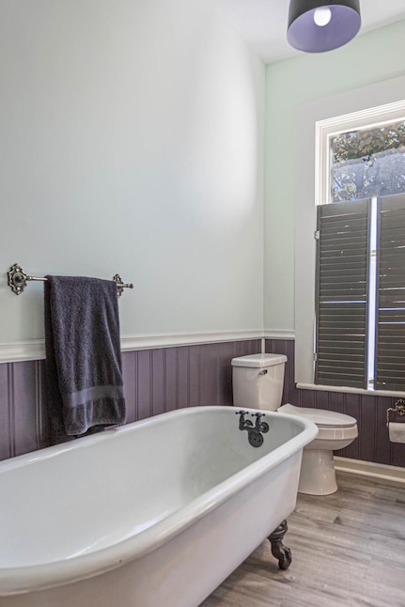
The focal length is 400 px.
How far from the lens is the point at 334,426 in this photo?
209cm

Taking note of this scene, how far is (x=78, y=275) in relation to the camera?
5.68 ft

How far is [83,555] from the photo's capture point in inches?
29.7

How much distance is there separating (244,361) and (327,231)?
105 centimetres

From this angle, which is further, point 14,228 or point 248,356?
point 248,356

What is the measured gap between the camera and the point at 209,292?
2.46 meters

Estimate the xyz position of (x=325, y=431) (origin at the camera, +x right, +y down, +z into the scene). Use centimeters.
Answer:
(68, 71, 209)

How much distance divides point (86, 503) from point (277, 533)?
76 centimetres

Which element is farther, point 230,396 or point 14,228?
point 230,396

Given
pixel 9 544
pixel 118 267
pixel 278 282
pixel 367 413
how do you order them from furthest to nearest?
1. pixel 278 282
2. pixel 367 413
3. pixel 118 267
4. pixel 9 544

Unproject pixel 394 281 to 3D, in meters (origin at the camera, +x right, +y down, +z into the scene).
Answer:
(1.18, -0.13, 2.37)

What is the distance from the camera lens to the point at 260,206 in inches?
117

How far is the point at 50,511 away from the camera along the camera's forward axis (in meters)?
1.35

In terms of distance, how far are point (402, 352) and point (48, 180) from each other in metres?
2.07

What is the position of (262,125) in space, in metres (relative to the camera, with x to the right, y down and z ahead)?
(0.46, -1.30, 3.03)

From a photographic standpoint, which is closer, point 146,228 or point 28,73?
point 28,73

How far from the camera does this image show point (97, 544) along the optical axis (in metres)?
1.45

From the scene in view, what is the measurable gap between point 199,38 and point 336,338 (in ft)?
6.43

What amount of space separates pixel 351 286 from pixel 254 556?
168cm

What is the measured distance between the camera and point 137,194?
202 centimetres

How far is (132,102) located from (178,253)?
0.73 m

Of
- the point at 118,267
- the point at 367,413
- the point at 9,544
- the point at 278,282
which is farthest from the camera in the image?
the point at 278,282

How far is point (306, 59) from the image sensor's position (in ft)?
9.37
